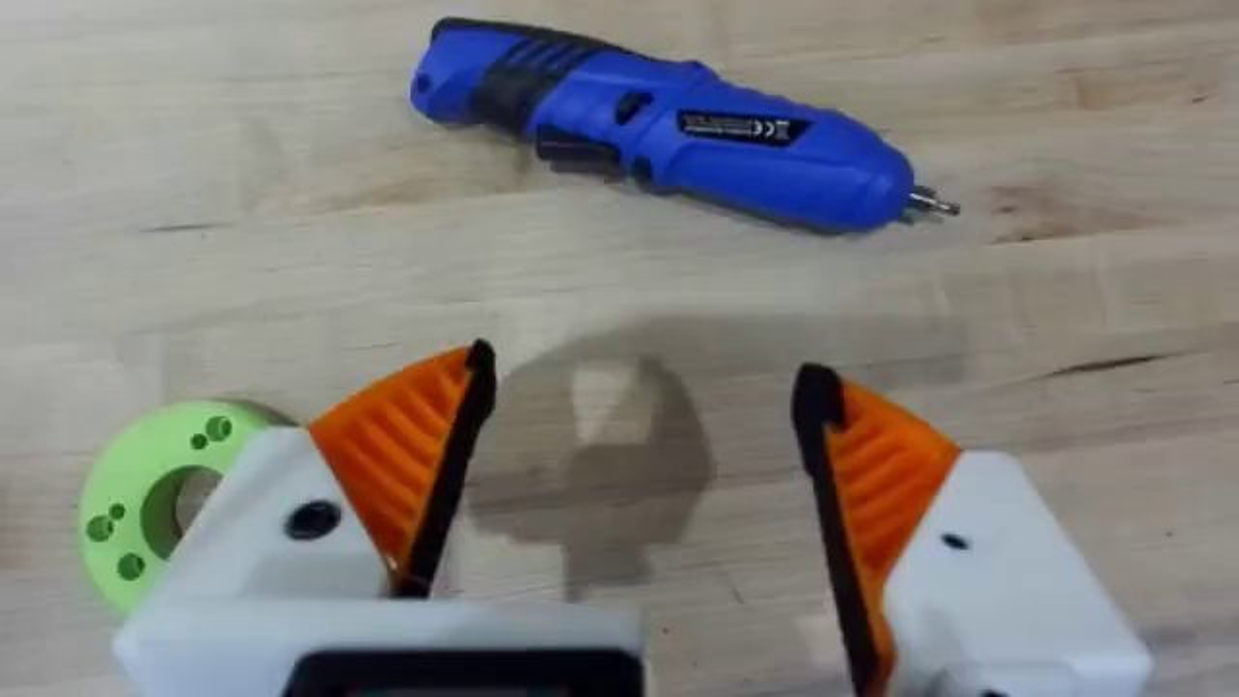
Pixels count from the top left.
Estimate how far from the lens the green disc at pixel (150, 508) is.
approximately 27.6 cm
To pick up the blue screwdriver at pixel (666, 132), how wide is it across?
approximately 5.1 cm
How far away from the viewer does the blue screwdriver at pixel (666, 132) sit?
approximately 27.5 cm
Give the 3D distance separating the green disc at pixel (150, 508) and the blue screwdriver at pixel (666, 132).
approximately 24.9 cm
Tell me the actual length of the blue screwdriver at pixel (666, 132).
approximately 20.4 cm
